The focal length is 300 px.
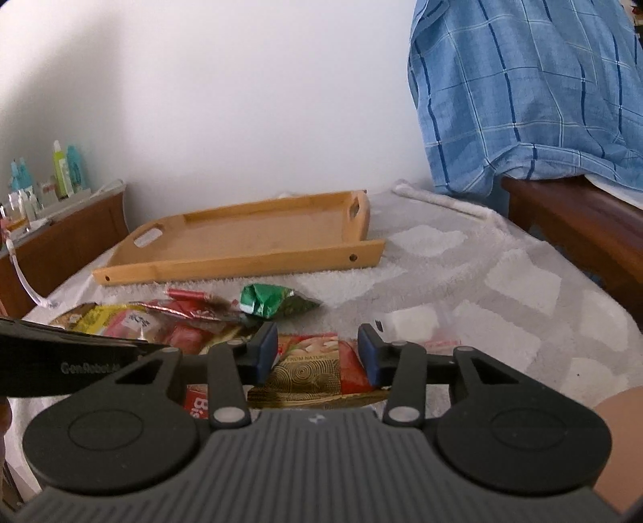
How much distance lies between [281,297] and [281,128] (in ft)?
1.85

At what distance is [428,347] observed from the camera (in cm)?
18.1

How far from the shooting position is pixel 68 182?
63.6cm

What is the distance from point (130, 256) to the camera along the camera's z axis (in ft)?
1.25

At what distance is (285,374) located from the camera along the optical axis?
0.11 meters

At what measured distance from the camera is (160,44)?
0.57 metres

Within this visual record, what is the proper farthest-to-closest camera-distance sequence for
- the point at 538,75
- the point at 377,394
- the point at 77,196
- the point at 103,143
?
the point at 103,143
the point at 77,196
the point at 538,75
the point at 377,394

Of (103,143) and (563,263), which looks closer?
(563,263)

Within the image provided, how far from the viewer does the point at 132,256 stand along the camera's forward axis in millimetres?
382

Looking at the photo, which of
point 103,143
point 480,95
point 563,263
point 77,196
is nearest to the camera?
point 563,263

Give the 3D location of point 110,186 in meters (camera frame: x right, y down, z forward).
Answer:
(-0.601, -0.201, 0.701)

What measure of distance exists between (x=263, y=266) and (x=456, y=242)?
0.22 metres

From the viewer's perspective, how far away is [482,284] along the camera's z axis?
0.799 ft

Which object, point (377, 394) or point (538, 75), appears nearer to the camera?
point (377, 394)

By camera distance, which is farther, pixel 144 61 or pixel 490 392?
pixel 144 61

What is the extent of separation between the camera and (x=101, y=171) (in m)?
0.73

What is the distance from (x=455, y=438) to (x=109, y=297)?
392 mm

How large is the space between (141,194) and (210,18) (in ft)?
1.75

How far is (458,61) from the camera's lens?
1.494 ft

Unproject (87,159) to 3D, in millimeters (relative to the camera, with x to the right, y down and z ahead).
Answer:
(-739, -309, 715)

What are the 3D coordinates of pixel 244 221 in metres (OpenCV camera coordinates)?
(-0.123, -0.057, 0.488)

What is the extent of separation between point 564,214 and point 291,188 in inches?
23.48

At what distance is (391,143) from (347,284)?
50.6 cm
